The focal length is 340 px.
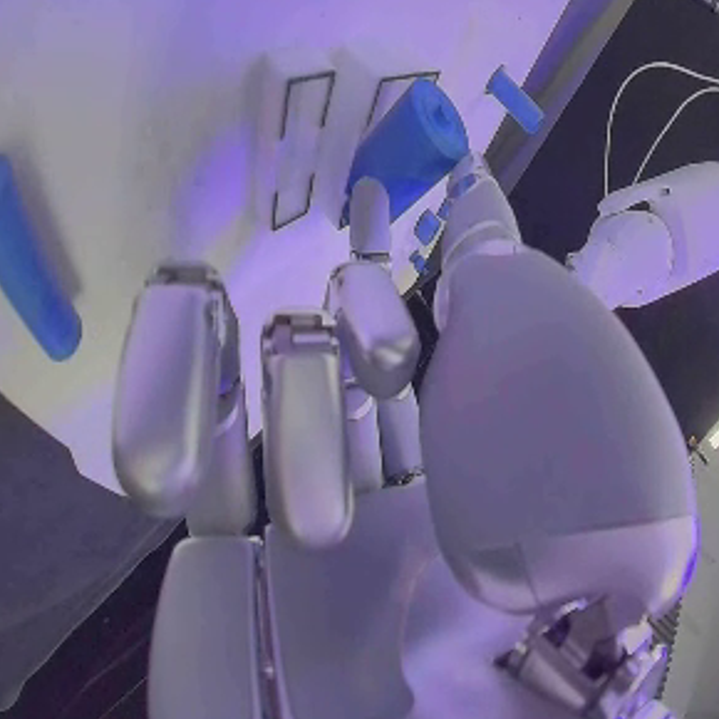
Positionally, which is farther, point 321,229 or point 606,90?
point 606,90

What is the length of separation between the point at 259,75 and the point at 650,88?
0.744 m

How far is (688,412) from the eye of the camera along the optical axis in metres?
0.748

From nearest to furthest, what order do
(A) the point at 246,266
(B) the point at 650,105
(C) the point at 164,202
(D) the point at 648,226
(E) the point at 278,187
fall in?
(C) the point at 164,202
(E) the point at 278,187
(A) the point at 246,266
(D) the point at 648,226
(B) the point at 650,105

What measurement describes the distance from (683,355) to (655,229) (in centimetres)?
87.0

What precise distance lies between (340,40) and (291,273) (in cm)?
10.8

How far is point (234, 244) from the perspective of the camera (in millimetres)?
132

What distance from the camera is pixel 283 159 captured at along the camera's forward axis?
0.347 feet

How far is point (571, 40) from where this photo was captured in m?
0.248

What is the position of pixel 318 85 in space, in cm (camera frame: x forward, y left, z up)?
(9.1, 1.6, 6.7)

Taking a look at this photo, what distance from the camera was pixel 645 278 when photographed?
0.804 ft

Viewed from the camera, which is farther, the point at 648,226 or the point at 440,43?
the point at 648,226

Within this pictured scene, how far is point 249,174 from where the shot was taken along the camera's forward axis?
0.112m

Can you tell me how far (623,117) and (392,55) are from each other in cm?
68.2

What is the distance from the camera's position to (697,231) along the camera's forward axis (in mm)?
219

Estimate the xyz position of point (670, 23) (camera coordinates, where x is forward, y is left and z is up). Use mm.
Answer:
(292, -554, 484)

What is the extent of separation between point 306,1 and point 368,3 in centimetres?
2.7

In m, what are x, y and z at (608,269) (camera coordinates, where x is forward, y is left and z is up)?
(0.256, -0.237, 0.063)

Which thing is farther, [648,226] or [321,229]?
[648,226]

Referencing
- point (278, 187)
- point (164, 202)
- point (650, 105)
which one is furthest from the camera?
point (650, 105)

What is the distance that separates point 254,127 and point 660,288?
1.228 ft

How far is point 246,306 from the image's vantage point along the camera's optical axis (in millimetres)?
171

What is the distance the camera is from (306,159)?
0.373 feet
